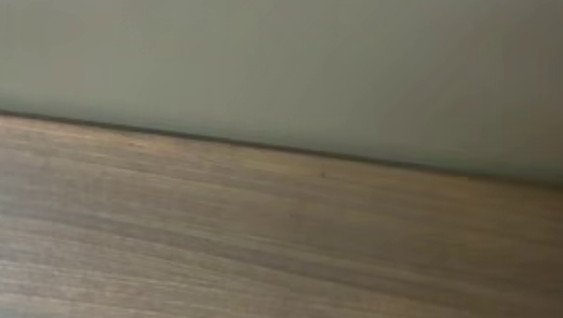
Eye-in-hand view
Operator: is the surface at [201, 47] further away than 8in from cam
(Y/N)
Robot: Y
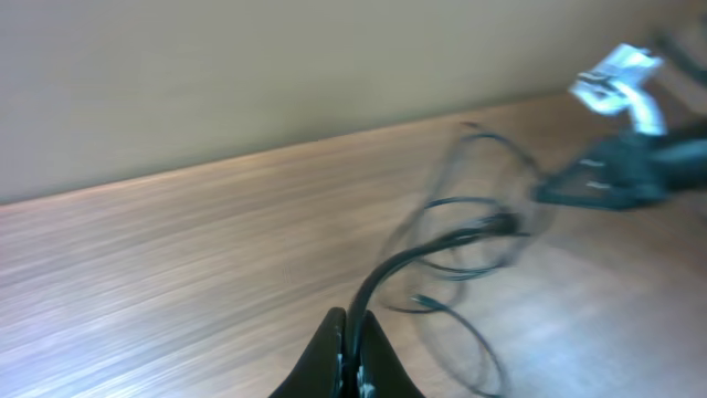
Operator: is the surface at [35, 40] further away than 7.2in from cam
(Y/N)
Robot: Y
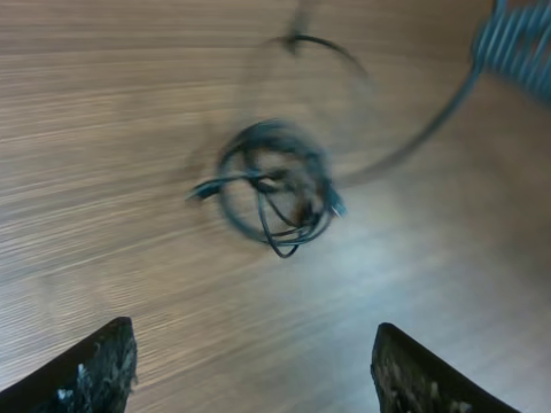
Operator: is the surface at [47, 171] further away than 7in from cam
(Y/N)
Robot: Y
